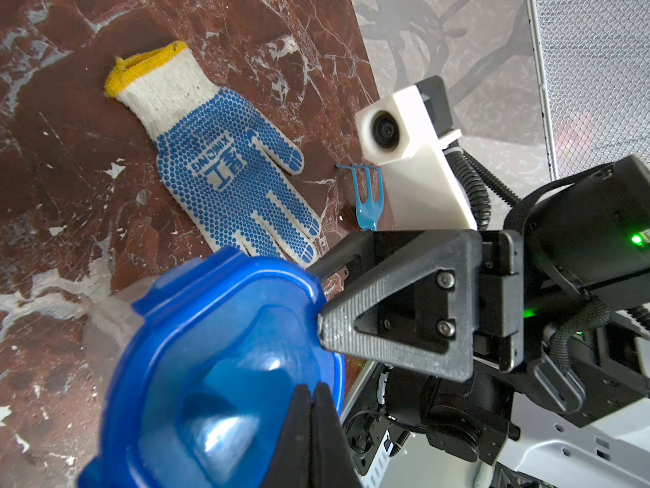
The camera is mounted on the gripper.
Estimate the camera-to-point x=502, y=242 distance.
5.4 in
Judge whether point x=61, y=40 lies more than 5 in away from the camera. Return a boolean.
True
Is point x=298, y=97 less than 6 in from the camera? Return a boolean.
False
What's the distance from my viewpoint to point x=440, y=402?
11.8 in
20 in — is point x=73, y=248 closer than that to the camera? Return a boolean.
True
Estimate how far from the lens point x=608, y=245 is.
5.9 in
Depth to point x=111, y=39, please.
7.4 in
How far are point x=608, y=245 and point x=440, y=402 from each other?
8.6 in
